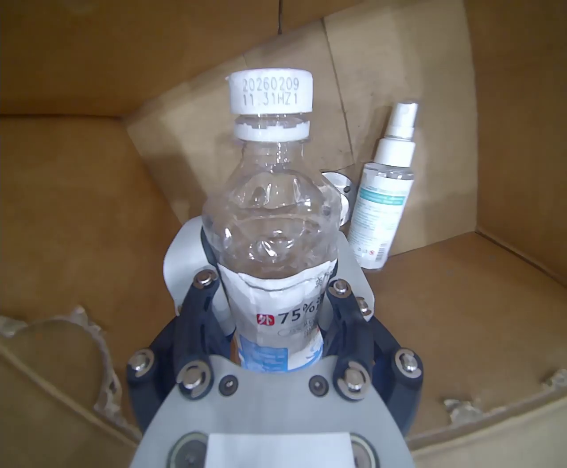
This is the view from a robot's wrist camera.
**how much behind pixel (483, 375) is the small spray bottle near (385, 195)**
My estimate is 5.1 centimeters.

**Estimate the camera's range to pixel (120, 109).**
Pixel (120, 109) sits about 15.7 centimeters away.

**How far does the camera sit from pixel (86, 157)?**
It's about 13.3 centimeters away.

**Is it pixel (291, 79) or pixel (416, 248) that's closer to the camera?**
Pixel (291, 79), it seems.

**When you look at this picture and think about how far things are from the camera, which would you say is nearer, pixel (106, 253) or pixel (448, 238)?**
I'd say pixel (106, 253).

